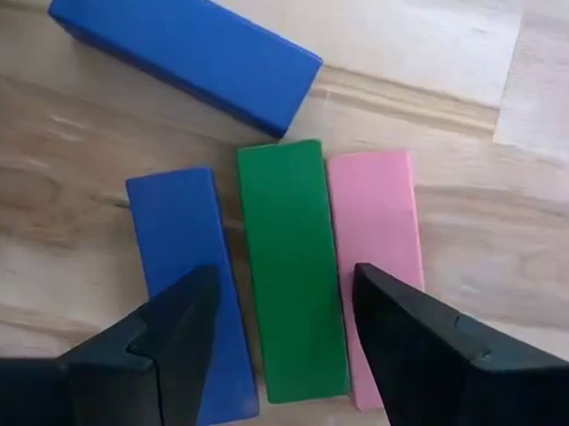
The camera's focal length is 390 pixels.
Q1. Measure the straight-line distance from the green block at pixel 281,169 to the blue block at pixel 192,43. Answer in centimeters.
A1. 4.4cm

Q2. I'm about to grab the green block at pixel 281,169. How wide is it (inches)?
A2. 0.9in

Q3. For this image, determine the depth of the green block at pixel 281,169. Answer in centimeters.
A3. 10.3cm

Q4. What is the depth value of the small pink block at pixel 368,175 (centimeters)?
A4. 10.9cm

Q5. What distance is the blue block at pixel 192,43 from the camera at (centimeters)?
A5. 10.7cm

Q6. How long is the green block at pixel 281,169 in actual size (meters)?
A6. 0.071m

